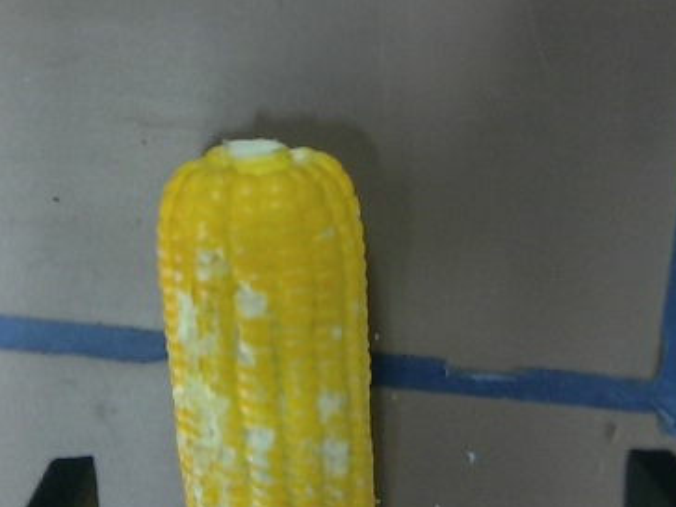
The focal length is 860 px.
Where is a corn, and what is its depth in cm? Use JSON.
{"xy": [259, 225], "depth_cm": 18.5}
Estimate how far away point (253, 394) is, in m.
0.19
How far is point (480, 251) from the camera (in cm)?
22.5
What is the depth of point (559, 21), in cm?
21.5
